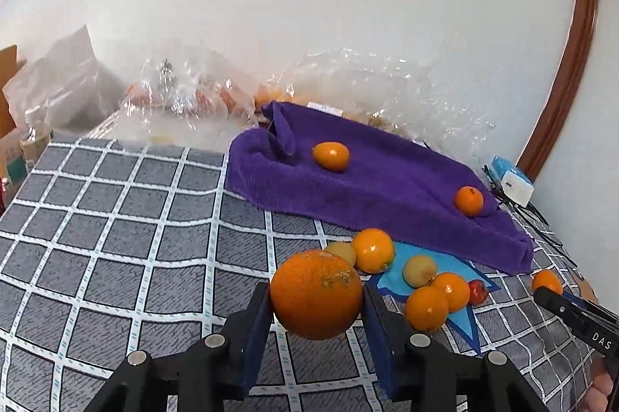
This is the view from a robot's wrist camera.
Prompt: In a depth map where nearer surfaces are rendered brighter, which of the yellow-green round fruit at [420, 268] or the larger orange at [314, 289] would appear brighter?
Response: the larger orange

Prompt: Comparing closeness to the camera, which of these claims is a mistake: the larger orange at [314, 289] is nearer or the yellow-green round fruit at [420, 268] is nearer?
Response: the yellow-green round fruit is nearer

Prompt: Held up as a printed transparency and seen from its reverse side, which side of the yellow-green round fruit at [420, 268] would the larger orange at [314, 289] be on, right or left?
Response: right

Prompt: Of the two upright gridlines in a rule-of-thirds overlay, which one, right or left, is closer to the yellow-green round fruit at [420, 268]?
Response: right

